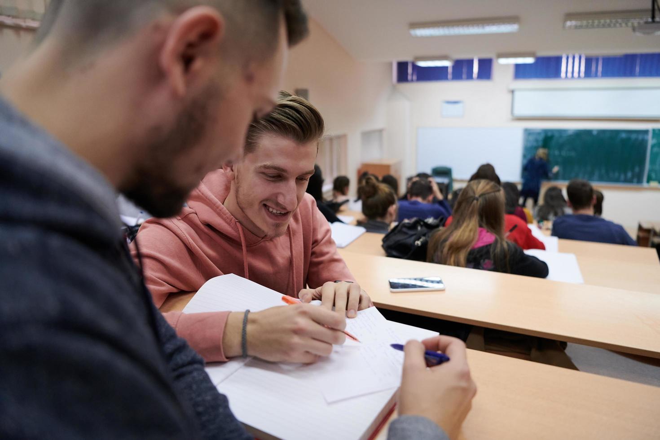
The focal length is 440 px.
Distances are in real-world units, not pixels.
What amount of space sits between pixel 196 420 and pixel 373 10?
562 cm

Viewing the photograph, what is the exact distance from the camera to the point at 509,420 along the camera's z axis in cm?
83

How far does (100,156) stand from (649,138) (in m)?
8.90

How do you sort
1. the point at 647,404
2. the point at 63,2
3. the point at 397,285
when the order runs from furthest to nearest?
1. the point at 397,285
2. the point at 647,404
3. the point at 63,2

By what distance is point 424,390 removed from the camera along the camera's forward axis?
63 cm

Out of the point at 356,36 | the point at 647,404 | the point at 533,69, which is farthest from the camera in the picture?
the point at 533,69

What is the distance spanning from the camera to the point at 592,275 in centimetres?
249

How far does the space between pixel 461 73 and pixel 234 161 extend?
28.2 ft

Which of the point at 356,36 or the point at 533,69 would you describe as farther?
the point at 533,69

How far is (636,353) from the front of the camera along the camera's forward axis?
132 centimetres

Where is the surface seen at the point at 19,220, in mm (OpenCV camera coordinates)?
(-215, 0, 302)

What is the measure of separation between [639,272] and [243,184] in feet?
7.80

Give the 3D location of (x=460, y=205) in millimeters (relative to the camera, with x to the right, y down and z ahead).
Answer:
(702, -76, 2346)

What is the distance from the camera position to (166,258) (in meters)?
1.14

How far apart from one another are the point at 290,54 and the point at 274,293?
2.15 ft

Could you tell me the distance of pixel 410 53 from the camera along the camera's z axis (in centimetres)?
642

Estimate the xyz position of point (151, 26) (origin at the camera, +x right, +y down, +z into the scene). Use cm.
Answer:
(-16, -18, 40)

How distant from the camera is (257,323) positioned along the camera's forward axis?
2.80 ft

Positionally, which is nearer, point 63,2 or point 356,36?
point 63,2

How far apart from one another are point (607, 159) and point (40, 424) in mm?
8875

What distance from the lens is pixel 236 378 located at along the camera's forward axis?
811 millimetres

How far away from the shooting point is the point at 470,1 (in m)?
4.89

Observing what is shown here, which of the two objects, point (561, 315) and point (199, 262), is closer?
point (199, 262)
